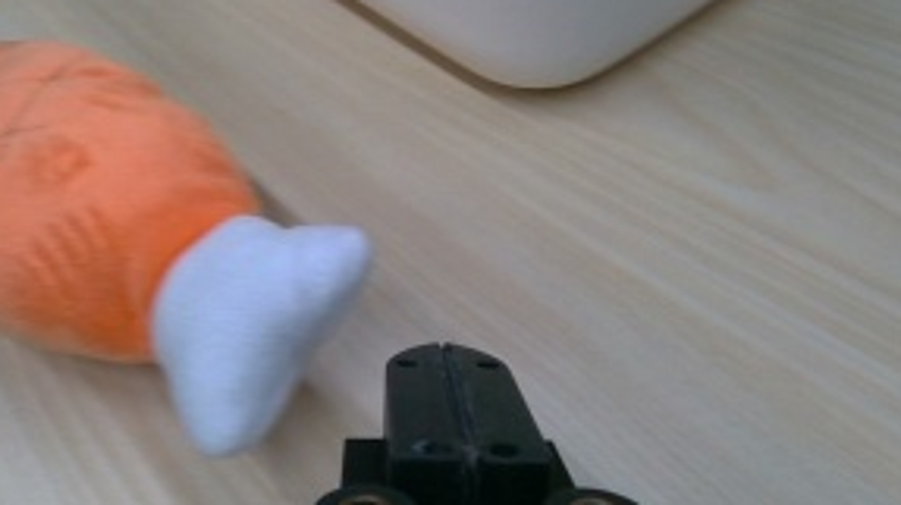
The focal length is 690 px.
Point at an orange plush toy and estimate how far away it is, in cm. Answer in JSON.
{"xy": [67, 205], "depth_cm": 14.2}
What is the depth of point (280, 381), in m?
0.138
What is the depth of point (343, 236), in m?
0.140
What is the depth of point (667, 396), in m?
0.157
